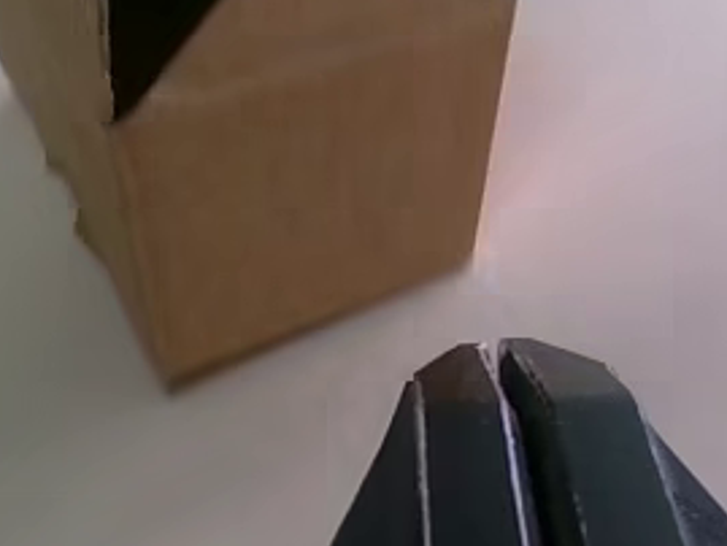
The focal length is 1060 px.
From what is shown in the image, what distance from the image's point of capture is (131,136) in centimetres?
15.3

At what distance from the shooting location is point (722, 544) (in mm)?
66

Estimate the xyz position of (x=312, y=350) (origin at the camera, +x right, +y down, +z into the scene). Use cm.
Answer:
(-1.0, 1.5, 20.2)

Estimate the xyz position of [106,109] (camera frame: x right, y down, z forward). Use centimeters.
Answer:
(-3.6, -2.3, 15.1)

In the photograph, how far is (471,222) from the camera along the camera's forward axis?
0.204 m

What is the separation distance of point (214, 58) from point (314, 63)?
0.052ft

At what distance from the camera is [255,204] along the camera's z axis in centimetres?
17.4

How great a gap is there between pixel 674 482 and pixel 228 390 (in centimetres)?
13.4

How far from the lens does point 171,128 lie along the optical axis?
0.508ft

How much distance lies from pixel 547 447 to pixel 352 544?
0.050 feet

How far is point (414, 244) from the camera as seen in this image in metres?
0.201

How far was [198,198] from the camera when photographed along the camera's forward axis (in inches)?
6.58

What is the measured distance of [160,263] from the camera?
0.573 feet

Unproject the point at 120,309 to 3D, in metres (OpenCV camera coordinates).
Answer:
(-0.046, 0.007, 0.204)

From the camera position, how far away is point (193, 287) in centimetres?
18.1
